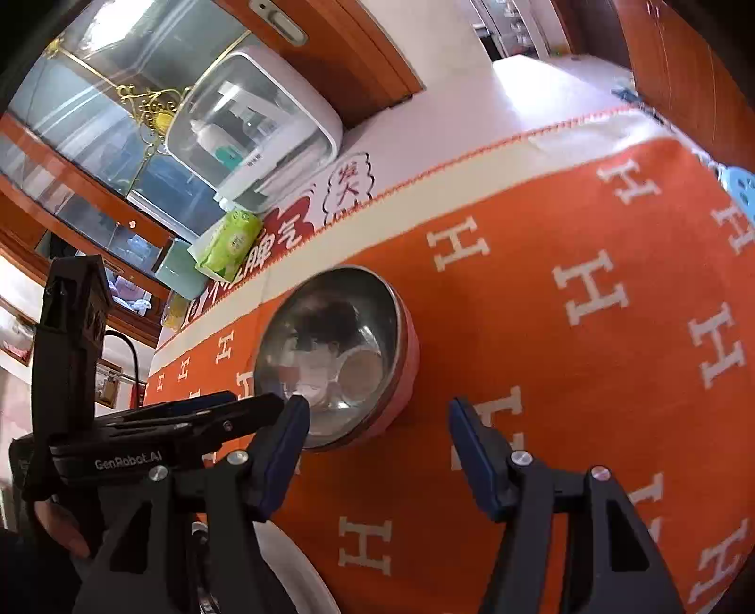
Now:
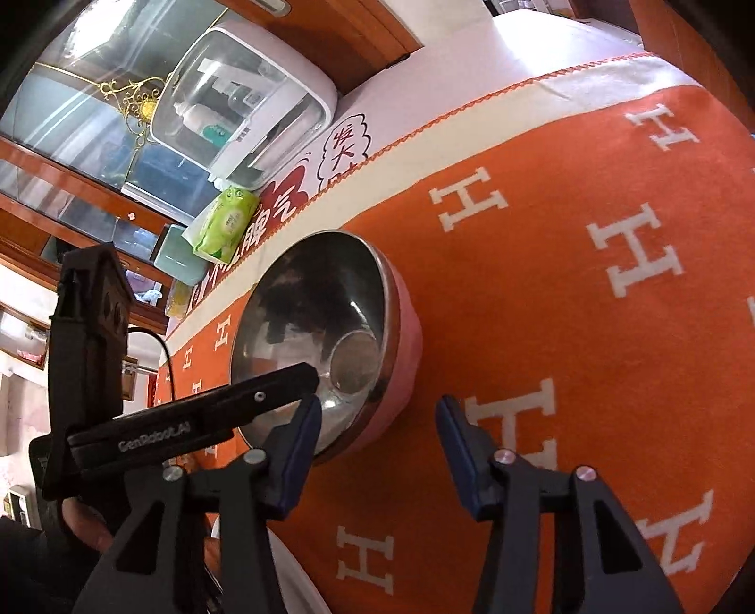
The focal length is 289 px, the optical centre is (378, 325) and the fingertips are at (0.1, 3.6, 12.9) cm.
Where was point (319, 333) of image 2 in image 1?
[334, 347]
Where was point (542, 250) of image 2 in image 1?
[515, 288]
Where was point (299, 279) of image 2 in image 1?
[320, 304]
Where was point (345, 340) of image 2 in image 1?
[352, 356]
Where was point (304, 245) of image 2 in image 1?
[326, 277]
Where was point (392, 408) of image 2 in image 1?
[394, 410]
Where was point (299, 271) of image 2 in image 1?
[320, 298]
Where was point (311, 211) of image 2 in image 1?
[317, 242]
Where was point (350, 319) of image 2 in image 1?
[358, 339]
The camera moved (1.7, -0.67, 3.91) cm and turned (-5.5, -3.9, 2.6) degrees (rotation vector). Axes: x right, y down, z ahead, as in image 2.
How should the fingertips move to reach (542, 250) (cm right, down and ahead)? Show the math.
Match in image 1: (515, 288)
Lens distortion: too large to triangulate
Depth ≈ 13.3 cm
Right of the camera ≈ 8.8 cm
Down from the camera ≈ -4.0 cm
From the fingertips = (right, down, depth) − fingertips = (8.8, -4.0, 13.3) − (0.1, 3.6, 12.9) = (8.7, -7.6, 0.4) cm
If I closed now, would that point be between the fingertips? no
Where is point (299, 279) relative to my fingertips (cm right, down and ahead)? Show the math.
Match in image 1: (320, 304)
Lens distortion: small
Without the rotation = (320, 304) rotated by (5.5, 3.9, -2.6) degrees = (338, 278)
Disparity in x = 338 − 299 = 39 px
Pixels from centre = 338 − 378 = -40 px
Depth = (focal length × move right − pixels from centre × move ahead) / disparity = (289 × 1.7 − (-40) × 3.91) / 39 = (491.3 − (-156.4)) / 39 = 647.7 / 39 = 16.6 cm
Right of the camera ≈ -4.7 cm
Down from the camera ≈ -2.7 cm
From the fingertips = (right, down, depth) − fingertips = (-4.7, -2.7, 16.6) − (0.1, 3.6, 12.9) = (-4.8, -6.3, 3.7) cm
If I closed now, would that point be between the fingertips? no
